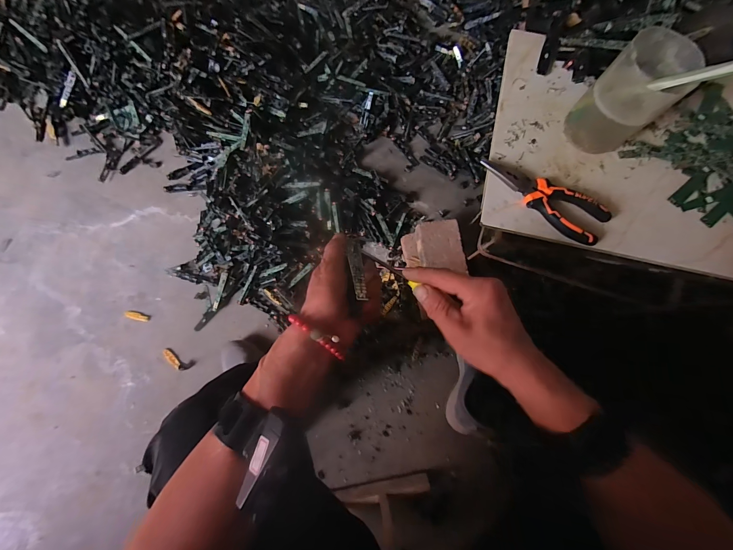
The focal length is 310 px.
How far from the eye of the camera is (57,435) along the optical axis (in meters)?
0.71

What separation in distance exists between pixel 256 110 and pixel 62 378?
0.81 m

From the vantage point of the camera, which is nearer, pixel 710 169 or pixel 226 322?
pixel 710 169

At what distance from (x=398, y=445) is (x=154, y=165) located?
3.131 feet

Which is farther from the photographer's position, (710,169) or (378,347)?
(378,347)

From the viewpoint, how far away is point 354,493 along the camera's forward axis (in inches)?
27.16

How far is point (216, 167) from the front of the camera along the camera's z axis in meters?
0.81

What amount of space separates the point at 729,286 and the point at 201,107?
1.15m

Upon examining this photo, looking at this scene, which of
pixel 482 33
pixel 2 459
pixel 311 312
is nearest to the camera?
pixel 311 312

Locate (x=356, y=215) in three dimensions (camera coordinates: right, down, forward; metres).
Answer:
(-0.026, -0.156, 0.808)

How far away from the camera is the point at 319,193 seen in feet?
2.59

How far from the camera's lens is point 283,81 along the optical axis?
78.5cm

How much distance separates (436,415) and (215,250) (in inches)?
26.39

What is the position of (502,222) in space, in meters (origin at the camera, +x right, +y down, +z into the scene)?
(0.167, -0.065, 0.380)

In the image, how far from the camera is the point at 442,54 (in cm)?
87.7

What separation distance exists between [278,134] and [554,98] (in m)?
0.65

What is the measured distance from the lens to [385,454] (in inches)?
28.10

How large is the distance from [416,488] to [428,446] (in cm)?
9.0

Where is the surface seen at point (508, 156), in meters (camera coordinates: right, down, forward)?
(0.180, -0.150, 0.393)

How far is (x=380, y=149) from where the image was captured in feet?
2.85

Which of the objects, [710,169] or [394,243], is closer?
[710,169]

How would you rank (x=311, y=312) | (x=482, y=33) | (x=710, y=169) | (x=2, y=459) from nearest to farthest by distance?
(x=311, y=312) < (x=710, y=169) < (x=2, y=459) < (x=482, y=33)

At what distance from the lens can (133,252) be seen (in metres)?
0.80
